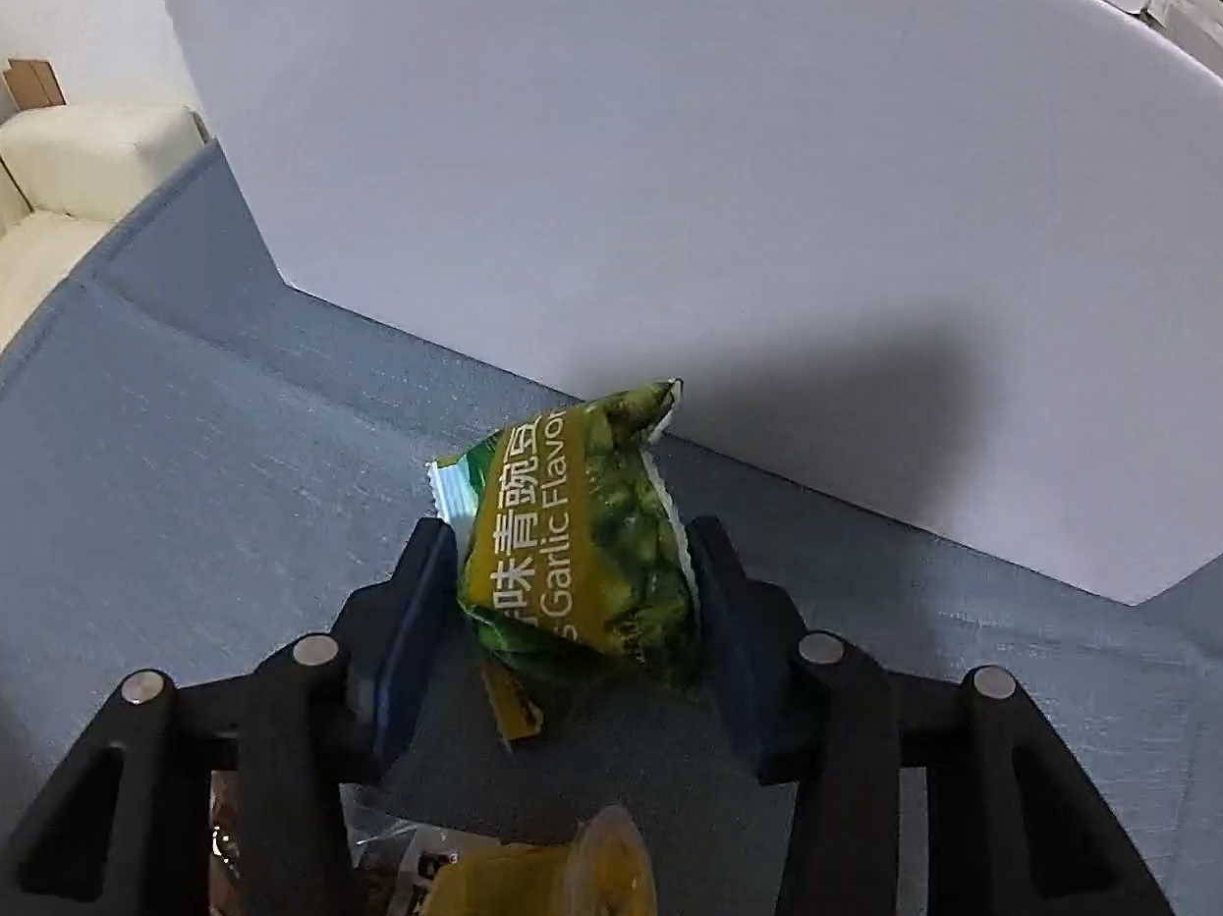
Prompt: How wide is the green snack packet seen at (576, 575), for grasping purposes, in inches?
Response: 1.5 inches.

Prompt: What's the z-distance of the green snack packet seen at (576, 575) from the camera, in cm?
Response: 9.2 centimetres.

